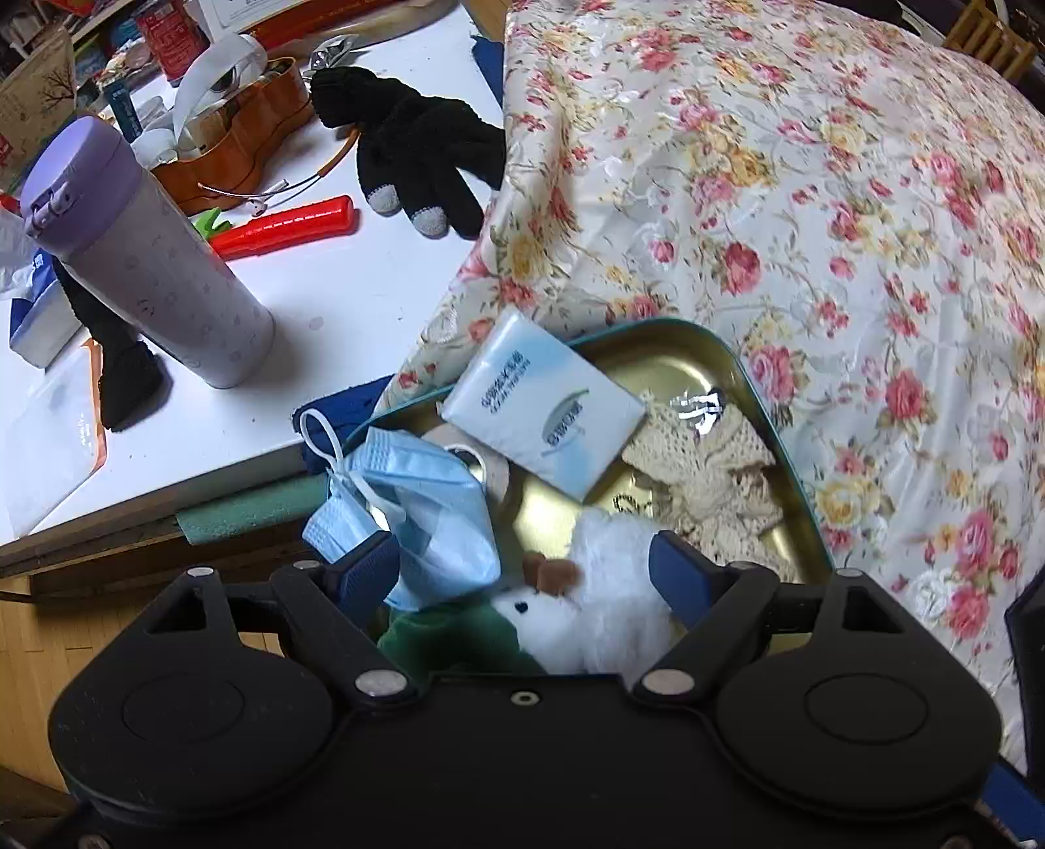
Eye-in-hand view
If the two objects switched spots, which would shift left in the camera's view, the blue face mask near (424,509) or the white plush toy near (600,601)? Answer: the white plush toy
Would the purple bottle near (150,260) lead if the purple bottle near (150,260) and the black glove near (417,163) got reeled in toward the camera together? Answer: yes
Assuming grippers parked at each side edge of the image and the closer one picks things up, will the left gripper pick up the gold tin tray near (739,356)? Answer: no
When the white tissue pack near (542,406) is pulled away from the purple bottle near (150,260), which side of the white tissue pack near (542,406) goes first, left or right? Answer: right
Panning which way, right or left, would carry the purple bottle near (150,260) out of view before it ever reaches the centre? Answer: right
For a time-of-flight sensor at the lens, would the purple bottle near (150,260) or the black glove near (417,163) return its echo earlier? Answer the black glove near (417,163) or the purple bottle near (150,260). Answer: the purple bottle
